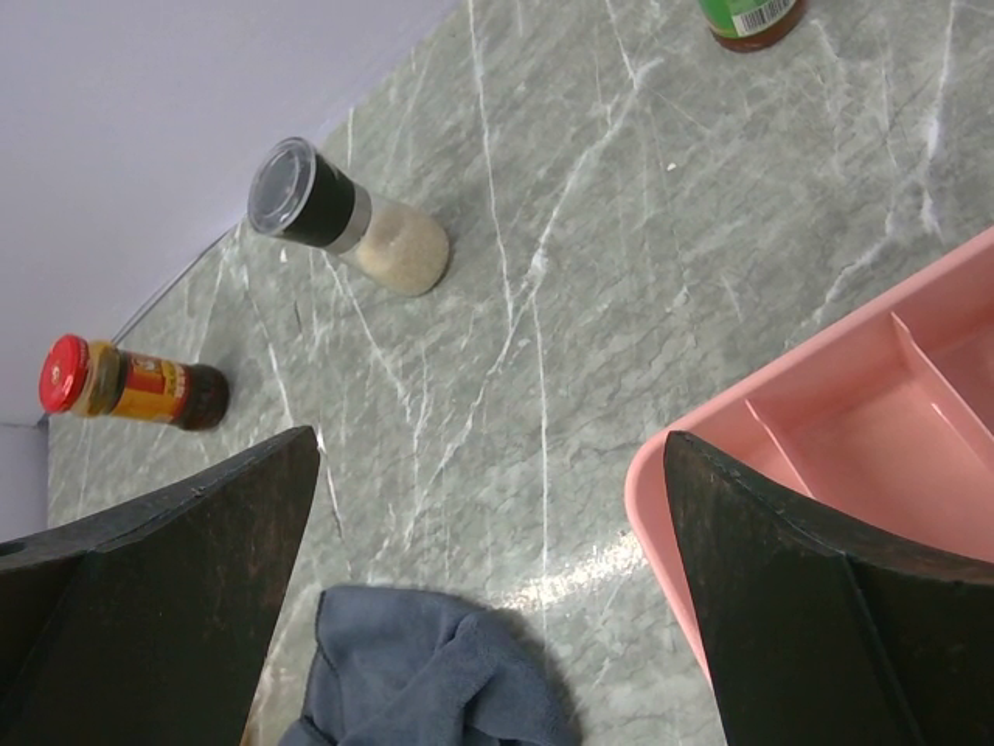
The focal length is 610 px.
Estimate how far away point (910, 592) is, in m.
0.057
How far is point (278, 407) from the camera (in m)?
0.537
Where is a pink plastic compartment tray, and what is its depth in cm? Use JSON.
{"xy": [872, 418], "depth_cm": 27.7}
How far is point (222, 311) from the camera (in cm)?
62.2
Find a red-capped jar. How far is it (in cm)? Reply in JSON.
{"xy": [90, 379], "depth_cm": 48.4}
